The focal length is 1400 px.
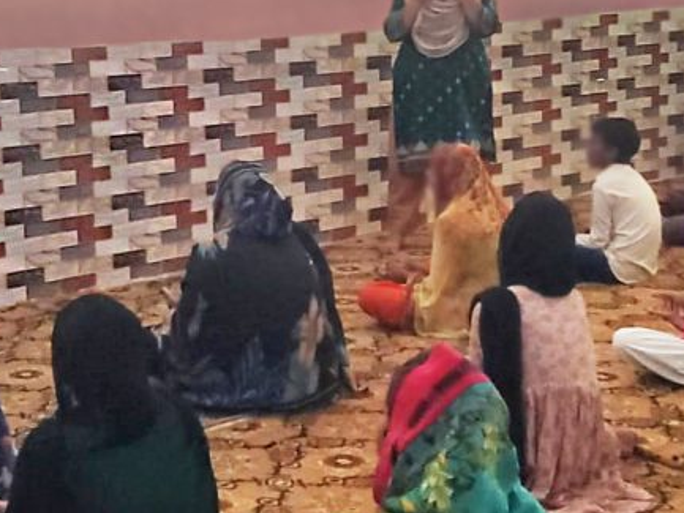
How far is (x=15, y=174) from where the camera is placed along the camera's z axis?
541 centimetres

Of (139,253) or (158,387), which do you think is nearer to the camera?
(158,387)

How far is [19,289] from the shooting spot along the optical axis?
5520 mm

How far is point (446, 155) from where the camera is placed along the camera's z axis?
4.83m

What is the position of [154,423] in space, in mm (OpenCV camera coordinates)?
(-325, 289, 2416)

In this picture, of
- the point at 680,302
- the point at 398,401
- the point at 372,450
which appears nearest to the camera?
the point at 398,401

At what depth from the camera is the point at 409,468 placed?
2.10 m

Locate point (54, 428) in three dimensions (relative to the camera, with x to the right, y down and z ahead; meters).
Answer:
(-0.49, 0.30, 2.39)

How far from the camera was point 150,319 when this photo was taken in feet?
17.6

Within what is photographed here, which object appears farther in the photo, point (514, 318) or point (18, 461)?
point (514, 318)

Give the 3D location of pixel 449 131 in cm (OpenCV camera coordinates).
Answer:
(48, -56, 623)

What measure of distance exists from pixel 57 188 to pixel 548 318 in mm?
2745

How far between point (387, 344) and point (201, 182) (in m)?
1.46

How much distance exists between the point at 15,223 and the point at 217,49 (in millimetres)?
1180

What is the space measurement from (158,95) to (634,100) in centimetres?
315

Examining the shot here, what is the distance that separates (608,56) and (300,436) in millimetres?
4264

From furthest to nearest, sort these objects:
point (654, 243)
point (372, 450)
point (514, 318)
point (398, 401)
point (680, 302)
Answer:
point (654, 243), point (680, 302), point (372, 450), point (514, 318), point (398, 401)

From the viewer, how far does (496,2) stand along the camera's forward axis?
7018mm

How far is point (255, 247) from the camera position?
4.04 metres

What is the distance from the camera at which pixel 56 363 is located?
2428mm

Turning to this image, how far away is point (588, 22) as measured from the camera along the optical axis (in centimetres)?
754

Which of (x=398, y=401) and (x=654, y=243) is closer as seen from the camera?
(x=398, y=401)

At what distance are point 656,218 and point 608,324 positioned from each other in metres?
0.70
